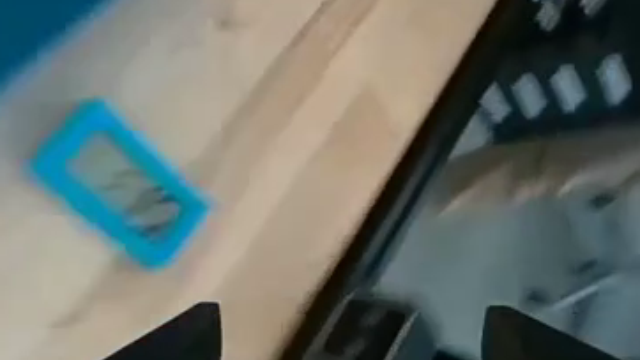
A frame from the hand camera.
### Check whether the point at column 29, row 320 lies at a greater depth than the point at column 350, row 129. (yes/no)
No

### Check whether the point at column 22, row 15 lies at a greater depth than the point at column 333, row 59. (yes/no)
No

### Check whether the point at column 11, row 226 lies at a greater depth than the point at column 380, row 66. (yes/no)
No

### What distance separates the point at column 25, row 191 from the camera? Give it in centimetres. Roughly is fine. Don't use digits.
Twenty-one centimetres

